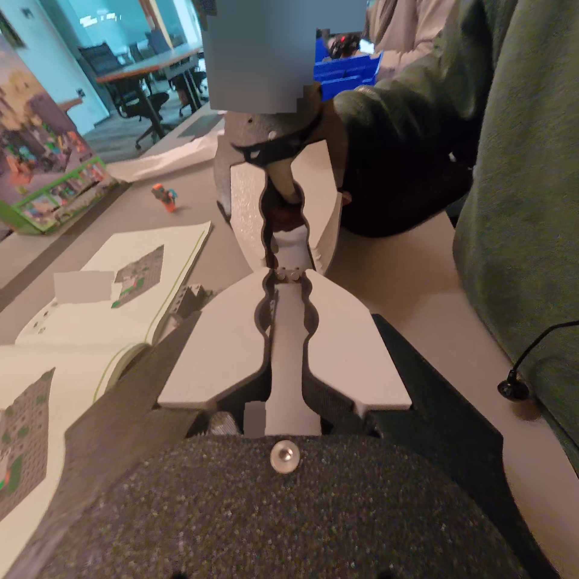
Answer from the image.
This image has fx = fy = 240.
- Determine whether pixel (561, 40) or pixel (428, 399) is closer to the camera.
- The nearer one is pixel (428, 399).
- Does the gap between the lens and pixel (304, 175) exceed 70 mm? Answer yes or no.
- Yes.
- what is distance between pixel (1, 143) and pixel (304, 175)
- About 543 mm.
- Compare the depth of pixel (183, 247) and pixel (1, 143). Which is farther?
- My answer is pixel (1, 143).
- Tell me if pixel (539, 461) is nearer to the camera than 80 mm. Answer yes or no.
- No.
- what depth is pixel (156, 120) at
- Roughly 2784 mm from the viewpoint.
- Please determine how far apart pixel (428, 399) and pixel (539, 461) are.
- Somewhere around 143 mm.
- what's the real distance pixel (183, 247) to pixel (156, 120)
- Close to 3383 mm.
